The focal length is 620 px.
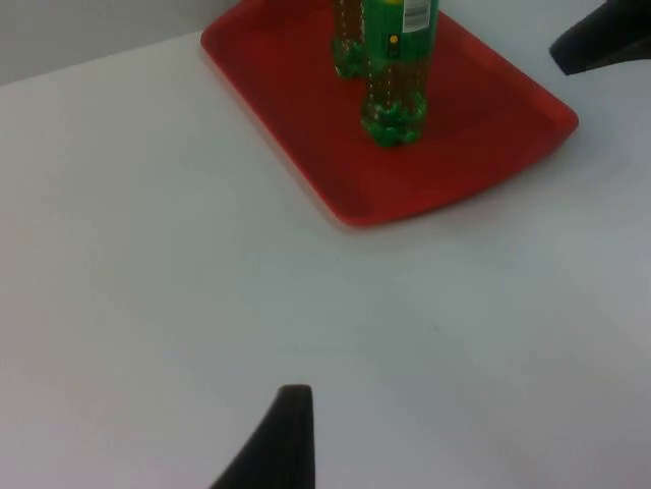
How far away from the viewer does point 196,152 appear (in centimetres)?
59.7

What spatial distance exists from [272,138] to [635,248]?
33.5 cm

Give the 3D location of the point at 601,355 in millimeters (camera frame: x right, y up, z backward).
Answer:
(191, -70, -443)

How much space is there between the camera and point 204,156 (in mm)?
593

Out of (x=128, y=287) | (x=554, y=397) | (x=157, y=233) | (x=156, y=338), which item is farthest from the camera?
(x=157, y=233)

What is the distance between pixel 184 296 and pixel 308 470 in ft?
1.32

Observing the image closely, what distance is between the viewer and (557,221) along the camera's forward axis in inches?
20.63

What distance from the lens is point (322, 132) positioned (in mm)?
602

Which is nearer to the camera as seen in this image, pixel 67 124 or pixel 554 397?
pixel 554 397

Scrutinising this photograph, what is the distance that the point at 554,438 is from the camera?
0.41 m

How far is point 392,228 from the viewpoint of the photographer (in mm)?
526

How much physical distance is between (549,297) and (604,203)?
0.12 m

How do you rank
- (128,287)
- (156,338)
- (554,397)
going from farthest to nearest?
(128,287) → (156,338) → (554,397)

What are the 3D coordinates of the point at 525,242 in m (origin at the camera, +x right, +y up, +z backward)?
(0.159, 0.010, -0.510)

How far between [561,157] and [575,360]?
8.39 inches

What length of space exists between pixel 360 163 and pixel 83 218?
0.817ft

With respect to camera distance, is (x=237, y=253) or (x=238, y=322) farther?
(x=237, y=253)

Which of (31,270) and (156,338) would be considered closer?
(156,338)

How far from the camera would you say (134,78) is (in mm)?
676

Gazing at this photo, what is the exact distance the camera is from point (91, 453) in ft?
1.35

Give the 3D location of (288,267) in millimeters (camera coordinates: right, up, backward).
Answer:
(-33, -9, -503)

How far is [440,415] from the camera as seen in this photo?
41.8 centimetres

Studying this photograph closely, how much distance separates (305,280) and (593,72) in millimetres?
394
